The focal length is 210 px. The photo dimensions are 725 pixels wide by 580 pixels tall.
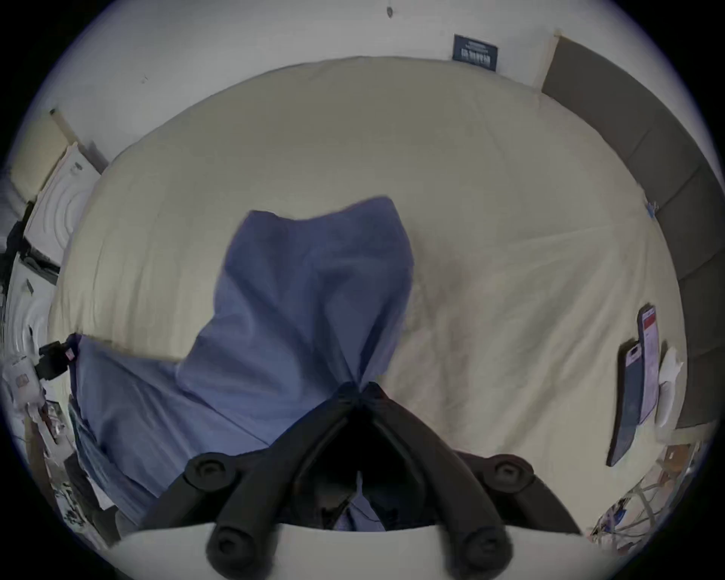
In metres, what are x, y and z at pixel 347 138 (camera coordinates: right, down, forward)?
(-0.017, -0.165, 0.196)

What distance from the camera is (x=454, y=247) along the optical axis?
14.7cm

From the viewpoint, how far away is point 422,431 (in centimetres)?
6.5

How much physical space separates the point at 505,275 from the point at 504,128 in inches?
9.87

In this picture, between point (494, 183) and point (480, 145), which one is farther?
point (480, 145)

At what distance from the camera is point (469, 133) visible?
0.196 m

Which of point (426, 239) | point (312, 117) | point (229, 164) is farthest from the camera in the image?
point (312, 117)

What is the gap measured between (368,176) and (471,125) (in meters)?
0.183

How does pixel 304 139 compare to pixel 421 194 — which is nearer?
pixel 421 194

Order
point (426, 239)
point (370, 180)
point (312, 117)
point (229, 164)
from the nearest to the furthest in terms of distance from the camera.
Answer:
point (426, 239) < point (370, 180) < point (229, 164) < point (312, 117)

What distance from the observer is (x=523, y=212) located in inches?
6.09

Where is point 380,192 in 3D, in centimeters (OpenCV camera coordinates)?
(1.5, -8.1, 16.5)

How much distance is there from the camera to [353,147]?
0.188 m

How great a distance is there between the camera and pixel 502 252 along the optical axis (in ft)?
0.471

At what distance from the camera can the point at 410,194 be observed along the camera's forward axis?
0.163m

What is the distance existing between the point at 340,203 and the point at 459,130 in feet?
0.620

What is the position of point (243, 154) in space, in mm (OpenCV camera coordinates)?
(-147, -167, 203)

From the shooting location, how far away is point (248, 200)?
17.5 cm

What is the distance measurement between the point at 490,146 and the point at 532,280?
17.3cm

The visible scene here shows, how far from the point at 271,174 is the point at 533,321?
0.266 metres

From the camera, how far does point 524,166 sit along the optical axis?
176 millimetres

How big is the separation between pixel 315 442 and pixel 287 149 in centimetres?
25.8

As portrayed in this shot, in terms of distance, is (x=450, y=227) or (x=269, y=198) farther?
(x=269, y=198)
